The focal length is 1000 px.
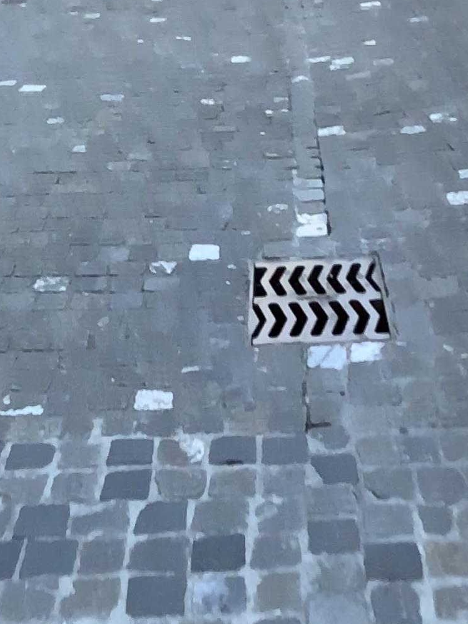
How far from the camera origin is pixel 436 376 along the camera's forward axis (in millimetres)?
2301

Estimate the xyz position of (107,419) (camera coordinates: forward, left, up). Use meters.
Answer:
(2.25, 0.29, -0.24)

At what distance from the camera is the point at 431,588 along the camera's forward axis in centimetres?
171

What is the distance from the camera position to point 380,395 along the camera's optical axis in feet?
7.40

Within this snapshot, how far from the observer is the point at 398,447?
6.81 feet

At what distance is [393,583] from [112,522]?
56cm

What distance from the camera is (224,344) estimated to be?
99.4 inches

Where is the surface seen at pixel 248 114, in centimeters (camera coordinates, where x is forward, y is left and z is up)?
(422, -6, 82)

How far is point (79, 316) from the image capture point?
2698mm

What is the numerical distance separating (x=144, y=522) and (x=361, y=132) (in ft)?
7.77

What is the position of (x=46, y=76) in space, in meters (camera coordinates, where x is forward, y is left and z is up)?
(4.88, 0.90, 1.13)

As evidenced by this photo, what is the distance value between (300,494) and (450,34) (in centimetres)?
365

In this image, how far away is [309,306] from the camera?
2.68 meters

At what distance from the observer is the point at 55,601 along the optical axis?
5.67 ft

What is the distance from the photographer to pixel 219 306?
107 inches
